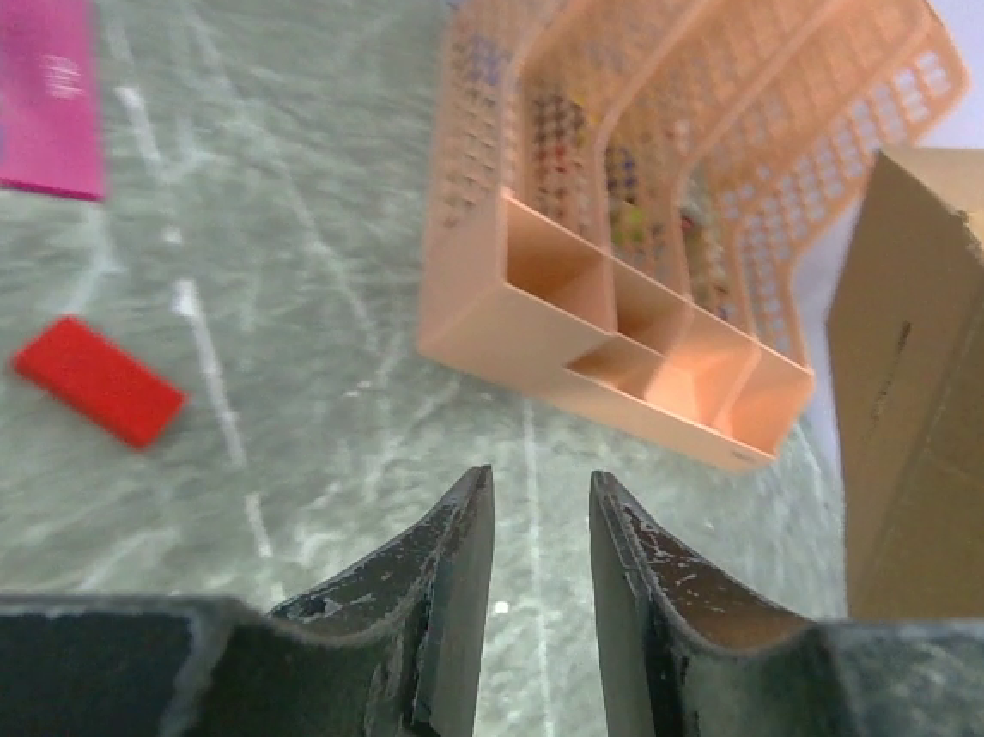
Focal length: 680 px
Q: If you had to nudge the pink booklet into the gripper's reach, which direction, left or right, in the camera frame would you nudge it?
A: Right
Q: If the red block at pixel [71, 361] were removed, would the number of items to the left of the gripper, from the camera's view, go down?
A: Yes
Q: Relative to the gripper, which way, right or left in the camera view, is the red block at pixel [71, 361]'s sideways misalignment?
A: Left
Q: Which side of the pink booklet do I put my fingers on to slide it closer to the gripper, right or left, in the camera view?
A: Left
Q: Would a gripper entering from the left border of the photo reach the larger carton at pixel [964, 323] sooner than one entering from the right border?
A: No
